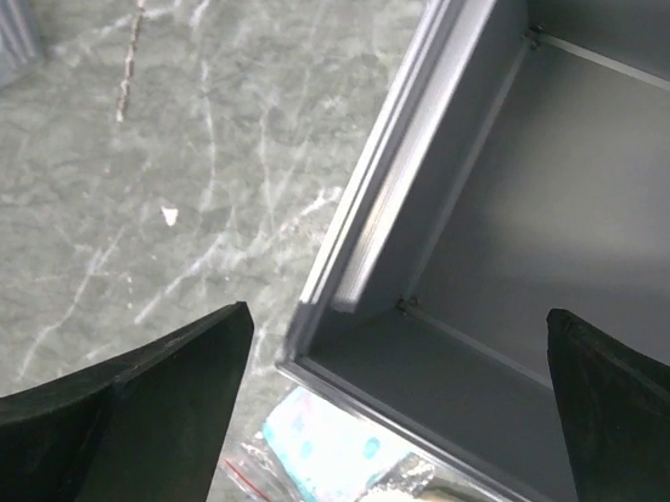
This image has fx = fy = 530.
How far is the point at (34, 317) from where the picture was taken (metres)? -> 0.370 metres
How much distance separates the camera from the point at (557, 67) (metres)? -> 0.234 metres
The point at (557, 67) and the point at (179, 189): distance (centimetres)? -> 21.7 centimetres
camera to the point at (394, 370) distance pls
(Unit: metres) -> 0.183 metres
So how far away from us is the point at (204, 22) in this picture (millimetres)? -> 311 millimetres
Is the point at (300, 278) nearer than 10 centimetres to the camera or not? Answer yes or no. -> no
